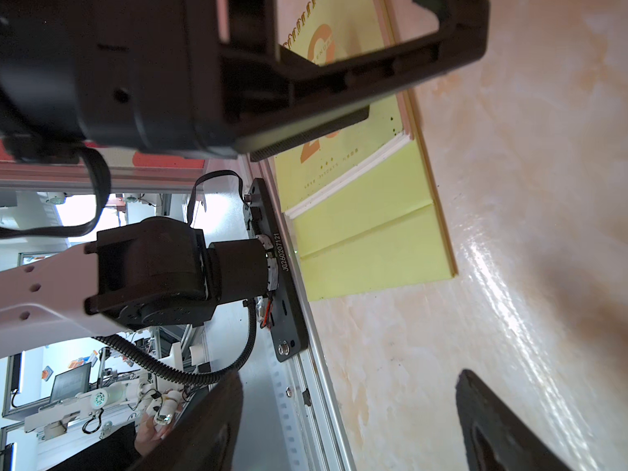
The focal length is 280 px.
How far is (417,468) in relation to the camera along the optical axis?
0.17 metres

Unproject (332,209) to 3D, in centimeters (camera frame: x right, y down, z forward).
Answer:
(1.6, -2.0, 22.2)

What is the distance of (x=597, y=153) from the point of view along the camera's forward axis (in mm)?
87

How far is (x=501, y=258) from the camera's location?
0.12 meters

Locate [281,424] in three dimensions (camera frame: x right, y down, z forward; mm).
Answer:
(-36, 211, 341)

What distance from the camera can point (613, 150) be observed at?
0.273 ft

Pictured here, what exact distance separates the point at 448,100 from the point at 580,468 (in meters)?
0.16

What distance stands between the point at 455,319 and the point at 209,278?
0.22m

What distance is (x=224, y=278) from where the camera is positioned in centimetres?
27.8

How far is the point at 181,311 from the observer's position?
24.6cm

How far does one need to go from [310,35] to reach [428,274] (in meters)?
0.20

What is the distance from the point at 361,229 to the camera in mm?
194

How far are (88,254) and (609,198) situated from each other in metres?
0.30

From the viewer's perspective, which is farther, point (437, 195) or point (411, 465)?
point (411, 465)

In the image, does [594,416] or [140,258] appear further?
[140,258]

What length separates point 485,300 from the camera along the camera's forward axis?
126 millimetres

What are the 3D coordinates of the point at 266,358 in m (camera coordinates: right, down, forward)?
(-0.058, 0.147, 0.367)

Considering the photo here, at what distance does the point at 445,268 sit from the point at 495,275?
0.03 meters

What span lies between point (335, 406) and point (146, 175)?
0.56 meters

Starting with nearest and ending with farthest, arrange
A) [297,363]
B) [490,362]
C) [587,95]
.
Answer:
[587,95] → [490,362] → [297,363]

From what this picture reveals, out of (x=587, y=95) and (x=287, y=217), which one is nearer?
(x=587, y=95)

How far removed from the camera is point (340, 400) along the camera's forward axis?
0.23 meters

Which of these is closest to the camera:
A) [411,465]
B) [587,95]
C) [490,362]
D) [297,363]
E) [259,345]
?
[587,95]
